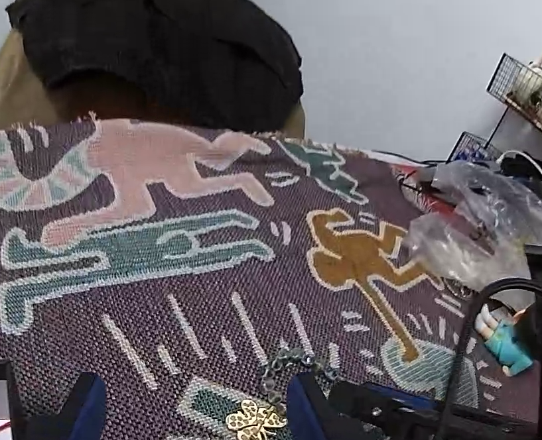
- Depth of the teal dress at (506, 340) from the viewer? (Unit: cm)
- 35.2 cm.
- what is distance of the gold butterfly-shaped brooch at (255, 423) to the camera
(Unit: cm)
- 21.5 cm.
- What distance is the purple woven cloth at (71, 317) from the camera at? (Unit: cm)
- 22.5 cm.
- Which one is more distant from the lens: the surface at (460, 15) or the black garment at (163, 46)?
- The surface at (460, 15).
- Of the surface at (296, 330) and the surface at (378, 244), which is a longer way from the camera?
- The surface at (378, 244).
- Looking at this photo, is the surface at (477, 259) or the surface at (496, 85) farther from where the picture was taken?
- The surface at (496, 85).
